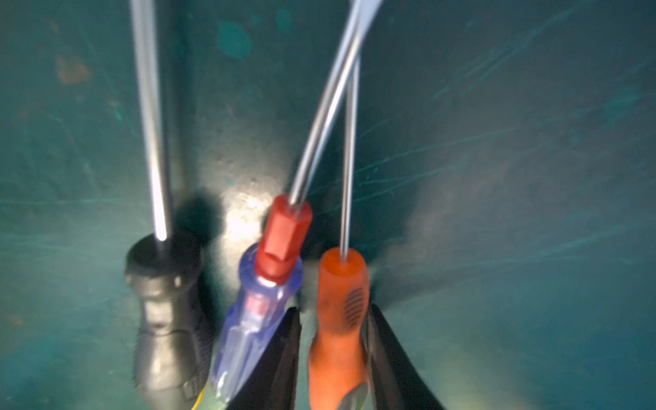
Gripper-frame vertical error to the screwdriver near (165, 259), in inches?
Jog 1.7 inches up.
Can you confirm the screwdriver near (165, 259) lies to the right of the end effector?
No
